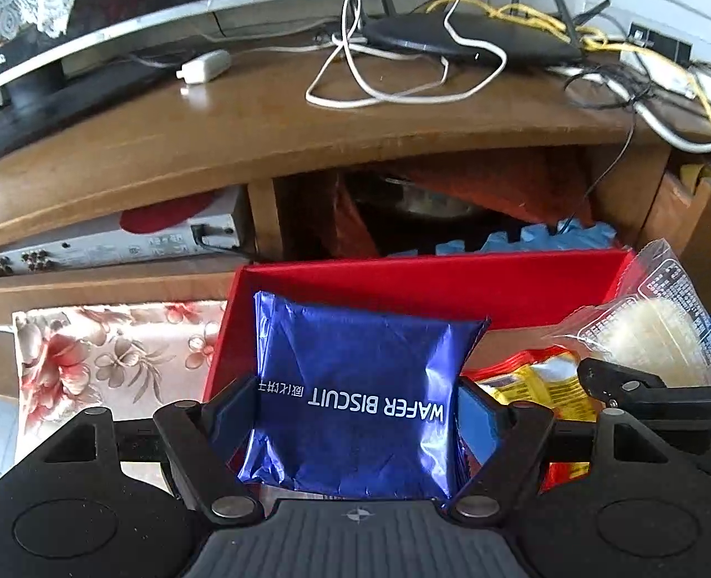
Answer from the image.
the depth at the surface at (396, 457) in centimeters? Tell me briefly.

Estimated at 13.1 cm.

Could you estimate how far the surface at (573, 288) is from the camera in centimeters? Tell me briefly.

Looks like 27.8 cm.

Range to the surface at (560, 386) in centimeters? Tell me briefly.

21.3 cm or so.

